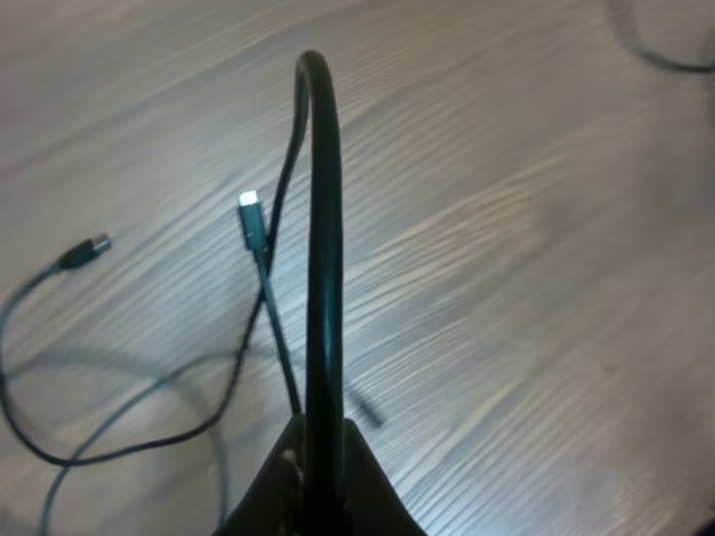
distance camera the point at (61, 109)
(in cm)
39.1 cm
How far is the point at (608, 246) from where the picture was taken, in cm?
48.1 cm
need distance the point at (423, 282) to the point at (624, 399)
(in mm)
220 mm
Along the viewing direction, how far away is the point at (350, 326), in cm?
41.5 cm
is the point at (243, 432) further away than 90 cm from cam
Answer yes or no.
no
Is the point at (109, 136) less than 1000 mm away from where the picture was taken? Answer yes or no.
yes
